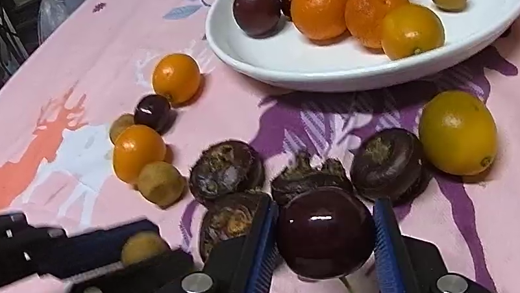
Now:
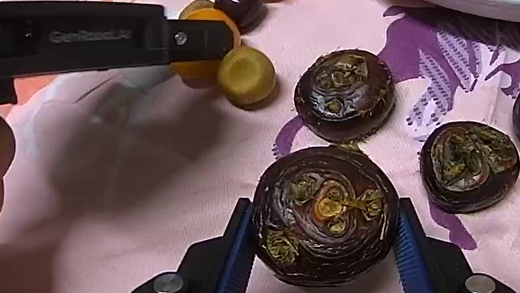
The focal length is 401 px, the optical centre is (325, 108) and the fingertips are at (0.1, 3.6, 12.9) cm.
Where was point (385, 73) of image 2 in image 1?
[249, 155]
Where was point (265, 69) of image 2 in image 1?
[169, 167]
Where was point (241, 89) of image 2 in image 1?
[153, 187]
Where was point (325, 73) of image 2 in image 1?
[206, 162]
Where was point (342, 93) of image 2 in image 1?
[216, 175]
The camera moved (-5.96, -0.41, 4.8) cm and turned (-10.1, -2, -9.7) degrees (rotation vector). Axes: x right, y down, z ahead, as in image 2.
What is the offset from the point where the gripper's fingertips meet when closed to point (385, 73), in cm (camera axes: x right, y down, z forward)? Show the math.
Match in image 1: (249, 155)
Lens distortion: small
Without the rotation = (249, 155) rotated by (10.1, 2, 9.7) degrees = (263, 72)
Disparity in x = 263 - 385 = -122 px
Pixels from centre = 263 - 325 = -62 px
Depth = (focal length * move right - pixels from centre * move ahead) / disparity = (401 * (-5.96) - (-62) * 4.8) / (-122) = (-2389.96 - (-297.6)) / (-122) = -2092.36 / (-122) = 17.2 cm
Right of the camera = (x - centre x) * depth / focal length = (385 - 325) * 17.2 / 401 = 2.6 cm
Down from the camera = (y - centre y) * depth / focal length = (73 - 108) * 17.2 / 401 = -1.5 cm
Offset = (right, down, depth) - fingertips = (2.6, -1.5, 17.2) - (0.1, 3.6, 12.9) = (2.5, -5.1, 4.3) cm
Is that point where the fingertips would close? no
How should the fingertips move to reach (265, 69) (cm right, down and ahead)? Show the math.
Match in image 1: (169, 167)
Lens distortion: too large to triangulate
Depth by eye: about 17.8 cm
Right of the camera = (x - centre x) * depth / focal length = (265 - 325) * 17.8 / 401 = -2.7 cm
Down from the camera = (y - centre y) * depth / focal length = (69 - 108) * 17.8 / 401 = -1.7 cm
Offset = (right, down, depth) - fingertips = (-2.7, -1.7, 17.8) - (0.1, 3.6, 12.9) = (-2.8, -5.3, 4.9) cm
Is that point where the fingertips would close? no
